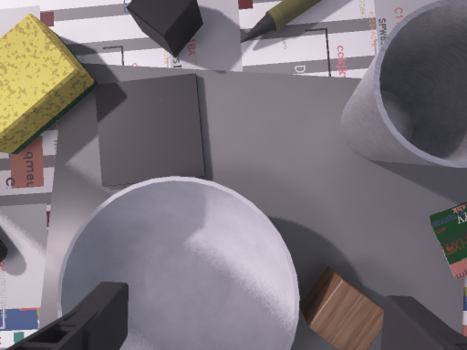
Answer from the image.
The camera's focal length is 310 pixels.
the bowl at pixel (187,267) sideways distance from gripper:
5 cm to the left
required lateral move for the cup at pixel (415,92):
Right
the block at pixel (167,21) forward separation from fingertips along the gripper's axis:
13 cm
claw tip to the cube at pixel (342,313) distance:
13 cm
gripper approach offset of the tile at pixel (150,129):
15 cm
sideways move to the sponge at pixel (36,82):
16 cm to the left
